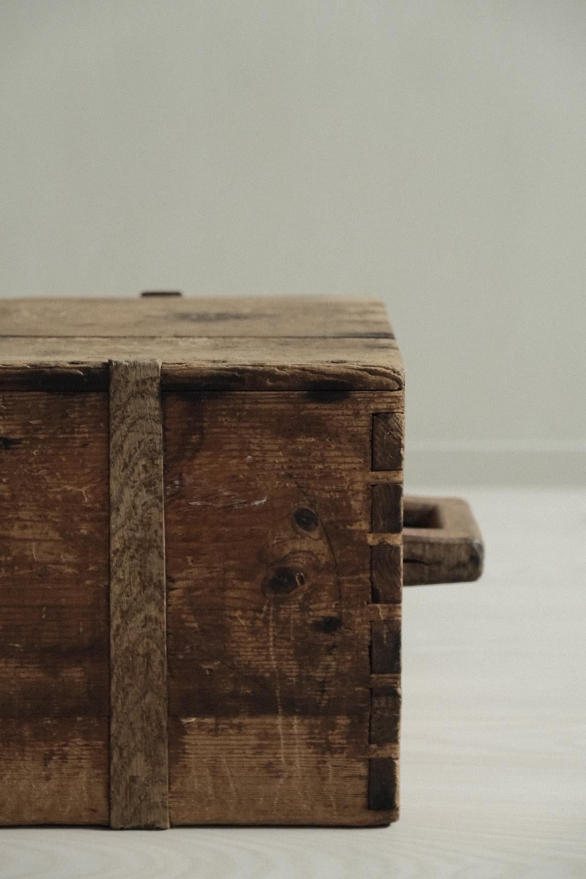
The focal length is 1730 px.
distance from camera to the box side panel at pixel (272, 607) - 126 centimeters.
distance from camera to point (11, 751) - 127 centimeters.
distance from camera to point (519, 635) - 173 centimeters.
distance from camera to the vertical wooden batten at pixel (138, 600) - 125 centimeters.
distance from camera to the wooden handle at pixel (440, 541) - 142 centimeters.
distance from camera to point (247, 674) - 126 centimeters.
